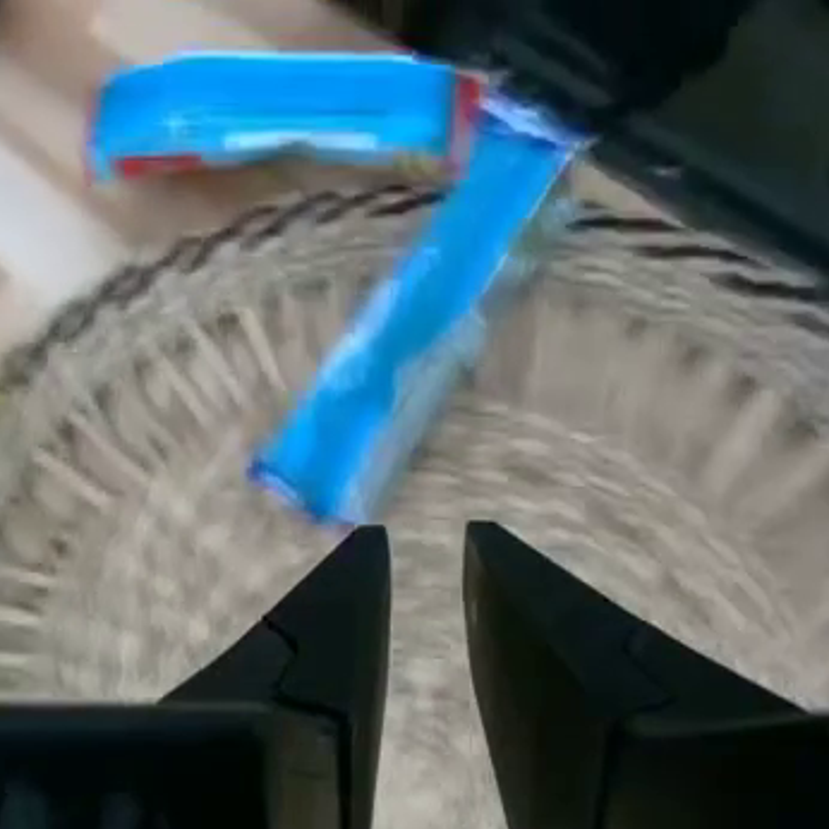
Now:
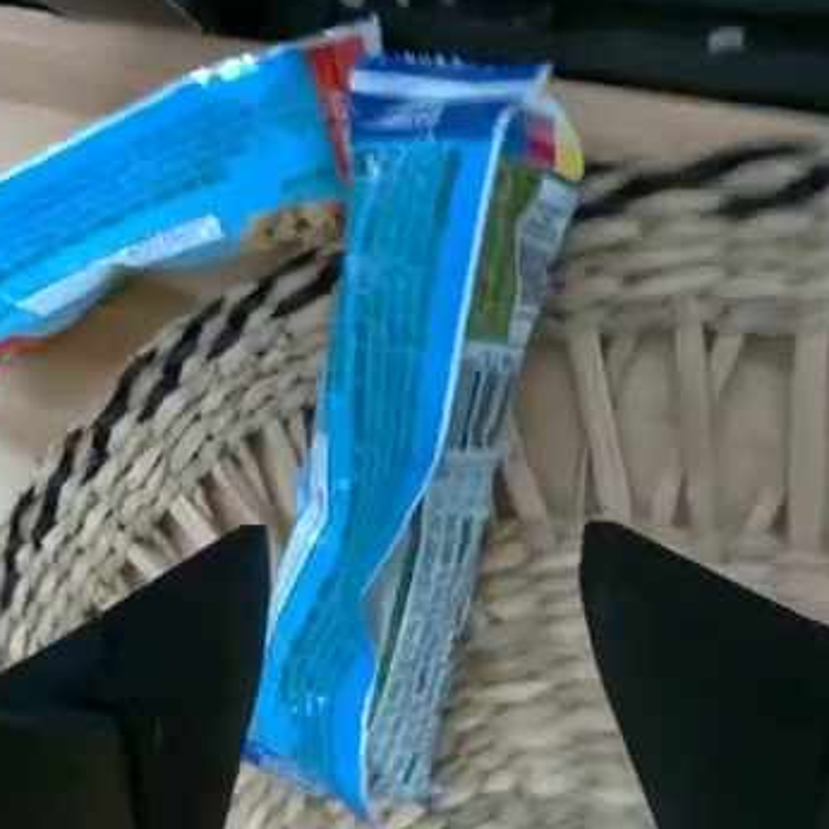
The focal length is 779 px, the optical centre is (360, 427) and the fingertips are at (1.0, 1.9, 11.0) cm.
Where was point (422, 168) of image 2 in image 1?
[508, 164]
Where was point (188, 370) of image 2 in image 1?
[294, 227]
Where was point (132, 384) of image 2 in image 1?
[246, 222]
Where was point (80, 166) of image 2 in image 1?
[301, 73]
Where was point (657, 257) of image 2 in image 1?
[596, 262]
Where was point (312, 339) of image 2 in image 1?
[388, 237]
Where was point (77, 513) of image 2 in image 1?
[166, 294]
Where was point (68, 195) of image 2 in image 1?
[282, 86]
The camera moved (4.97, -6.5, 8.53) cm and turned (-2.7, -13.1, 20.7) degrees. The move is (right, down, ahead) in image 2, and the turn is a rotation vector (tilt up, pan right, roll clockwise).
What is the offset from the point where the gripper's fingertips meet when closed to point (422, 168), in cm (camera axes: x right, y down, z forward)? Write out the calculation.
Same point in image 1: (508, 164)
Lens distortion: small
With the camera's turn undone = (508, 164) rotated by (2.7, 13.1, -20.7) degrees = (583, 35)
Shift in x = 583 - 422 = 161 px
Pixels from centre = 583 - 360 = 223 px
Depth = (focal length · move right - pixels from centre · move ahead) / shift = (779 · 4.97 - 223 · 8.53) / 161 = (3871.63 - 1902.19) / 161 = 1969.44 / 161 = 12.2 cm
Right of the camera = (x - centre x) · depth / focal length = (422 - 360) · 12.2 / 779 = 1.0 cm
Down from the camera = (y - centre y) · depth / focal length = (168 - 427) · 12.2 / 779 = -4.1 cm
Offset = (right, down, depth) - fingertips = (1.0, -4.1, 12.2) - (1.0, 1.9, 11.0) = (0.0, -6.0, 1.2) cm
Between the fingers? no
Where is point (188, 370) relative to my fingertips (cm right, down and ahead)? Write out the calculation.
Same point in image 1: (294, 227)
Lens distortion: small
With the camera's turn undone = (294, 227) rotated by (2.7, 13.1, -20.7) degrees = (395, 194)
Shift in x = 395 - 188 = 207 px
Pixels from centre = 395 - 360 = 35 px
Depth = (focal length · move right - pixels from centre · move ahead) / shift = (779 · 4.97 - 35 · 8.53) / 207 = (3871.63 - 298.55) / 207 = 3573.08 / 207 = 17.3 cm
Right of the camera = (x - centre x) · depth / focal length = (188 - 360) · 17.3 / 779 = -3.8 cm
Down from the camera = (y - centre y) · depth / focal length = (370 - 427) · 17.3 / 779 = -1.3 cm
Offset = (right, down, depth) - fingertips = (-3.8, -1.3, 17.3) - (1.0, 1.9, 11.0) = (-4.8, -3.2, 6.3) cm
Between the fingers? no
